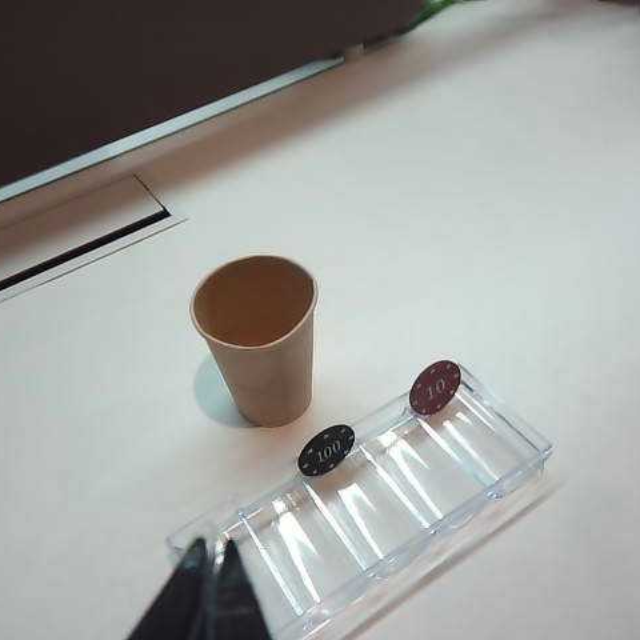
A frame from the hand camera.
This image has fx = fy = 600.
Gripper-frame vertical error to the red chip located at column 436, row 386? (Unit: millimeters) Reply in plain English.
For the arm to point straight at the red chip located at column 436, row 386, its up/down shift in the end effector's frame is 135 mm down.
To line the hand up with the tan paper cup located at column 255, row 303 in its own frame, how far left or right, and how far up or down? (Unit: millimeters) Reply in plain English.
It's 4 mm to the left and 98 mm down.
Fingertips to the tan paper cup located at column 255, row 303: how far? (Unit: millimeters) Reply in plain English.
Estimated at 297 mm.
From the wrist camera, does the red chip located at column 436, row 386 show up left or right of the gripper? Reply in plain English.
right
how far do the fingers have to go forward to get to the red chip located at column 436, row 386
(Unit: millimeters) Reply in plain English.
That'd be 242 mm.
